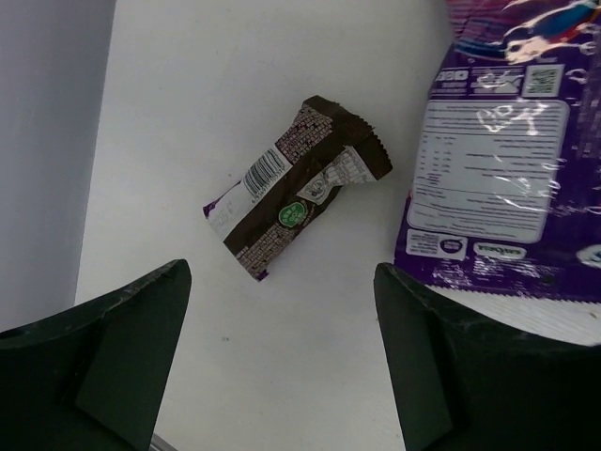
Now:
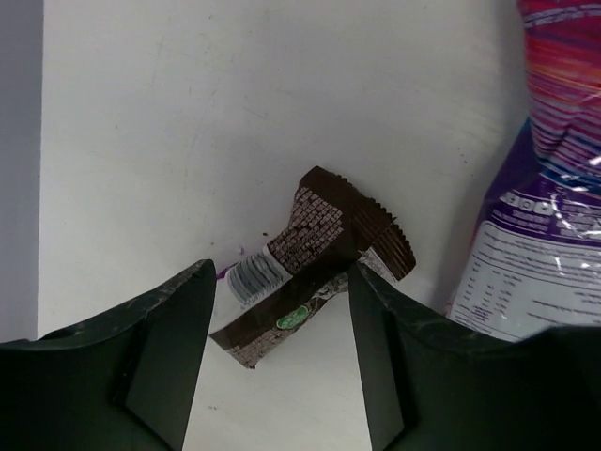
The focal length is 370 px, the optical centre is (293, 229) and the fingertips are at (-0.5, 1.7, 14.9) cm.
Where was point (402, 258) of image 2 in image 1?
[381, 163]
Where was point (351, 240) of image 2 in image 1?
[338, 138]
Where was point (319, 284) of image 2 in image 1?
[312, 173]
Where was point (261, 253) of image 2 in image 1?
[270, 149]
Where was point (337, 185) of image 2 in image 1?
[331, 107]
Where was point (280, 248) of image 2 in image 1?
[284, 142]
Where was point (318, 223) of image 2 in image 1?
[314, 124]
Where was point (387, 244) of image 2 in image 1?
[368, 150]
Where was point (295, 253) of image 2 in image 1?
[295, 145]
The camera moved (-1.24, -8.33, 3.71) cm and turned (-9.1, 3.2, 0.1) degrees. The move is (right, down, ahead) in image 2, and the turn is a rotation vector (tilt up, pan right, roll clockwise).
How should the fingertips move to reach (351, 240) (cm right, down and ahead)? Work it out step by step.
In image 1: (338, 138)
Lens distortion: small
With the camera's turn undone = (338, 138) rotated by (9.1, -3.2, -0.1) degrees = (319, 73)
Shift in y = 73 - 240 = -167 px
Pixels from centre = 73 - 229 = -156 px
Depth = (focal length × move down - pixels from centre × move ahead) / shift = (370 × (-8.33) - (-156) × 3.71) / (-167) = (-3082.1 - (-578.76)) / (-167) = -2503.34 / (-167) = 15.0 cm
Right of the camera = (x - centre x) × depth / focal length = (351 - 293) × 15.0 / 370 = 2.4 cm
Down from the camera = (y - centre y) × depth / focal length = (240 - 229) × 15.0 / 370 = 0.4 cm
From the fingertips = (right, down, depth) - fingertips = (2.4, 0.4, 15.0) - (-0.5, 1.7, 14.9) = (2.9, -1.3, 0.1) cm
Would the fingertips close on that exact spot? maybe
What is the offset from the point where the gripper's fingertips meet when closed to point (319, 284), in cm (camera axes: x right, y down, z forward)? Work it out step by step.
In image 1: (312, 173)
Lens distortion: small
With the camera's turn undone = (312, 173) rotated by (9.1, -3.2, -0.1) degrees = (291, 111)
Shift in y = 111 - 284 = -173 px
Pixels from centre = 111 - 229 = -118 px
Depth = (focal length × move down - pixels from centre × move ahead) / shift = (370 × (-8.33) - (-118) × 3.71) / (-173) = (-3082.1 - (-437.78)) / (-173) = -2644.32 / (-173) = 15.3 cm
Right of the camera = (x - centre x) × depth / focal length = (319 - 293) × 15.3 / 370 = 1.1 cm
Down from the camera = (y - centre y) × depth / focal length = (284 - 229) × 15.3 / 370 = 2.3 cm
From the fingertips = (right, down, depth) - fingertips = (1.1, 2.3, 15.3) - (-0.5, 1.7, 14.9) = (1.6, 0.6, 0.4) cm
Would the fingertips close on that exact spot? yes
